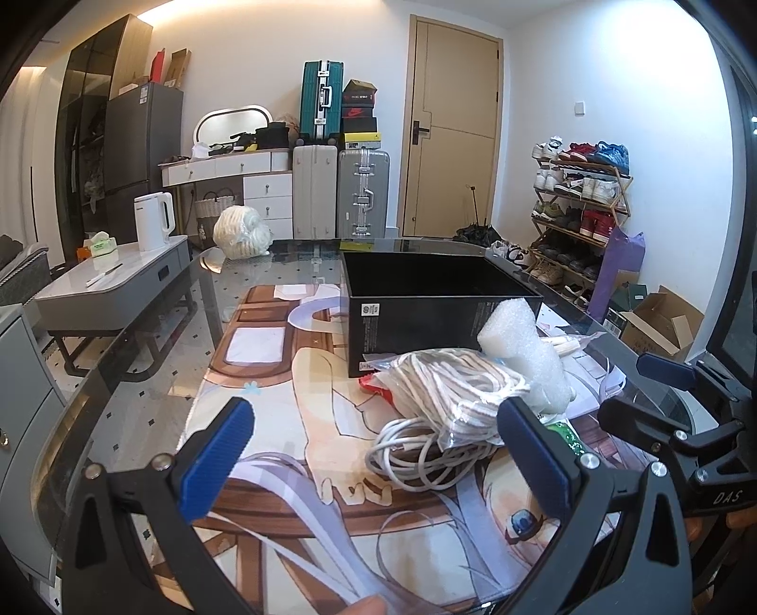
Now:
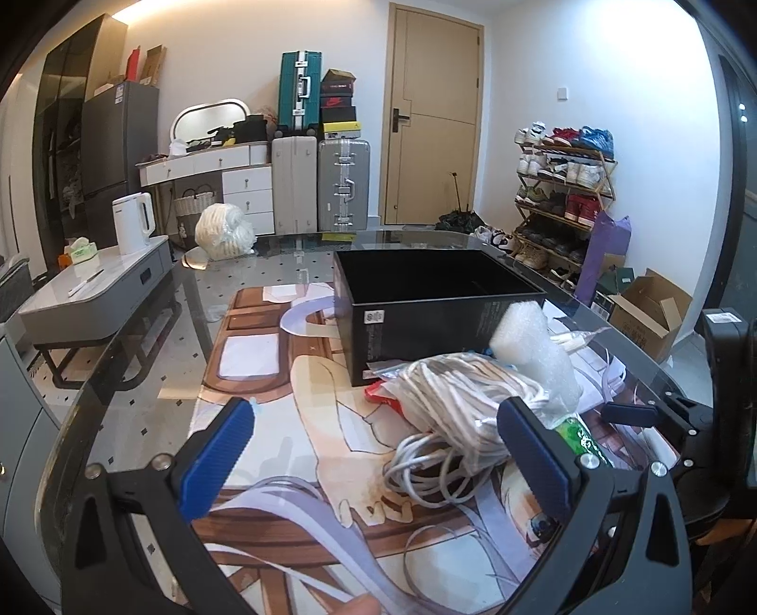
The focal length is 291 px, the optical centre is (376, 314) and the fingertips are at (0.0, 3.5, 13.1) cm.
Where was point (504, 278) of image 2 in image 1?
[503, 282]
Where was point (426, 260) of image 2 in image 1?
[428, 263]
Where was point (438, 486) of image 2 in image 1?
[417, 470]
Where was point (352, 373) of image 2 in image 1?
[349, 364]
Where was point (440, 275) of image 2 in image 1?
[442, 279]
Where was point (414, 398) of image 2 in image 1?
[402, 386]
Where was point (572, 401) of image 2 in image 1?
[560, 400]
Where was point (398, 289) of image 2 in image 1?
[398, 288]
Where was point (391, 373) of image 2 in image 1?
[384, 363]
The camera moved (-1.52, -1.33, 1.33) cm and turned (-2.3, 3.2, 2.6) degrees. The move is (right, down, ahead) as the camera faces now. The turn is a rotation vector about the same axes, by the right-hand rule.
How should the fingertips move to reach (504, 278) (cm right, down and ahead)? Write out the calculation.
Match in image 1: (503, 282)
Lens distortion: small
Corrected for the turn = (503, 282) rotated by (2.3, -3.2, -2.6) degrees = (483, 266)
Parallax in x = 483 − 504 = -21 px
Pixels from centre = 483 − 376 = 107 px
Depth = (focal length × move right − pixels from centre × move ahead) / parallax = (291 × (-1.52) − 107 × 1.33) / (-21) = (-442.32 − 142.31) / (-21) = -584.63 / (-21) = 27.8 cm
Right of the camera ≈ 13.2 cm
Down from the camera ≈ -3.7 cm
Offset = (right, down, depth) − fingertips = (13.2, -3.7, 27.8) − (0.0, 3.5, 13.1) = (13.2, -7.2, 14.7) cm
Between the fingers? no
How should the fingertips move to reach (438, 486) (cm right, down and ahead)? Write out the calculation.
Match in image 1: (417, 470)
Lens distortion: too large to triangulate
Estimated depth ≈ 14.1 cm
Right of the camera ≈ 3.5 cm
Down from the camera ≈ 9.7 cm
Offset = (right, down, depth) − fingertips = (3.5, 9.7, 14.1) − (0.0, 3.5, 13.1) = (3.5, 6.2, 1.0) cm
Between the fingers? no
